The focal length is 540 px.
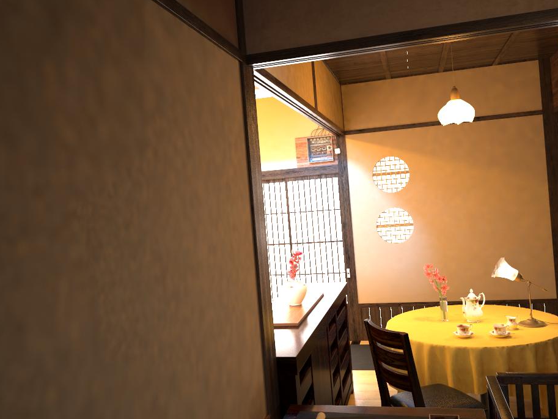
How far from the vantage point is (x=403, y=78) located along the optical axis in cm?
622

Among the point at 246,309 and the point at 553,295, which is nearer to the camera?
the point at 246,309

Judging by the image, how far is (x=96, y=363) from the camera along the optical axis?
1.29 metres

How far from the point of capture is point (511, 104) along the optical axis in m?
5.96

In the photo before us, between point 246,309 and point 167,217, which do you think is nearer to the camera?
point 167,217

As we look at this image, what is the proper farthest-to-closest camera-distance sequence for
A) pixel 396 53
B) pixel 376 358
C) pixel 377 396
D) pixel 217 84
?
pixel 396 53
pixel 377 396
pixel 376 358
pixel 217 84

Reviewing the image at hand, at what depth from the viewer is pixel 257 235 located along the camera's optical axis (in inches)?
103

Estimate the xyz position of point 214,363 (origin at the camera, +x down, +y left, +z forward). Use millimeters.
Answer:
(565, 239, 2004)

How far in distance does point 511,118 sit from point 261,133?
2846 millimetres

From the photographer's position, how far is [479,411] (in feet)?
7.92

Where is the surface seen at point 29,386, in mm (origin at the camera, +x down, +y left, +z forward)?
(347, 491, 1064)

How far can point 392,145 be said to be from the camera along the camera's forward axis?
629 centimetres

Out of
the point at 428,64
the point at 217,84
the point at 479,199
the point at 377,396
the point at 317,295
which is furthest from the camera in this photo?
the point at 479,199

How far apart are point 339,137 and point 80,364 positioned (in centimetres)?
546

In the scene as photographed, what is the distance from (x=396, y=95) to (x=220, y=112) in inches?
173

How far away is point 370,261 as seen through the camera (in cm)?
641

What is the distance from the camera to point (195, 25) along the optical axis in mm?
2014

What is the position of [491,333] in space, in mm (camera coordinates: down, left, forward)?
(867, -1483, 3832)

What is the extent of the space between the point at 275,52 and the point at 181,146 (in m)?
0.98

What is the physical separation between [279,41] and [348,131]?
153 inches

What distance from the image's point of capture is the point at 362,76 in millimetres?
6066

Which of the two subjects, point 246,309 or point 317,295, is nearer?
point 246,309

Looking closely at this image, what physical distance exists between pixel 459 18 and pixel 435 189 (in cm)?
396
